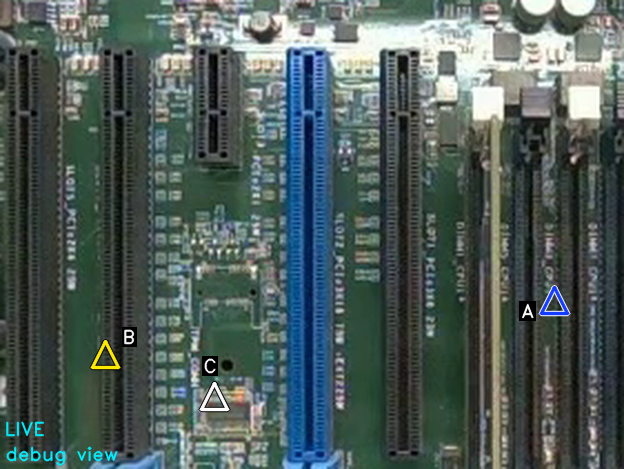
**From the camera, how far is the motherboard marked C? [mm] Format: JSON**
{"result_mm": 203}

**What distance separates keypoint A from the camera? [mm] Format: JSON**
{"result_mm": 193}

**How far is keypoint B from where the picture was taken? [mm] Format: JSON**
{"result_mm": 203}

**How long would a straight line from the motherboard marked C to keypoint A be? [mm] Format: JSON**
{"result_mm": 80}

